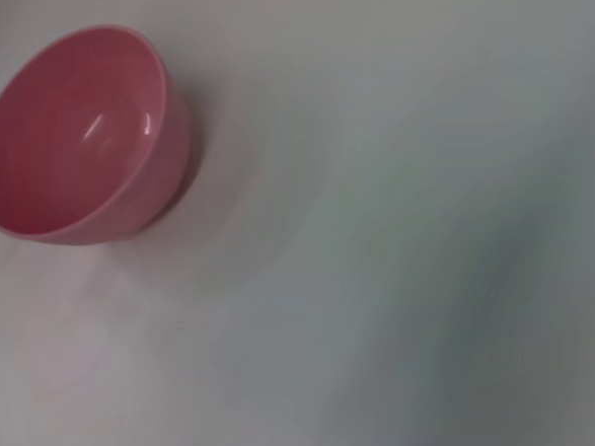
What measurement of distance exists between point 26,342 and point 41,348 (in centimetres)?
1.2

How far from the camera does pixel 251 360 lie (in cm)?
37.3

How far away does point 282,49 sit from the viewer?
0.407 metres

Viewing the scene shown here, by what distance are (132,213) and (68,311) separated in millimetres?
102

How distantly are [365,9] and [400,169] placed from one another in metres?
0.108

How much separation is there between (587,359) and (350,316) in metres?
0.125

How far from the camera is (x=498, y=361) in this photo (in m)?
0.341

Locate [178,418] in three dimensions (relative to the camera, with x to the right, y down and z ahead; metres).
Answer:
(-0.071, 0.116, 0.377)

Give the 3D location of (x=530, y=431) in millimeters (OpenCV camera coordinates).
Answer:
(120, 108, 330)

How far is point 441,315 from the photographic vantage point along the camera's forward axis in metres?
0.352

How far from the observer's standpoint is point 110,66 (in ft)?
1.325

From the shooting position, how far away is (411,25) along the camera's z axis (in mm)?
389

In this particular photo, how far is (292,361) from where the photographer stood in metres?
0.367

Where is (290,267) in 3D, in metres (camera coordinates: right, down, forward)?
(-0.004, 0.027, 0.378)

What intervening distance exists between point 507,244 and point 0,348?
32.6 cm

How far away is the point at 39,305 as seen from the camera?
415 mm

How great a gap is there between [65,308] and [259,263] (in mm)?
134

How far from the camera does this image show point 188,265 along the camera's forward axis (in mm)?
395
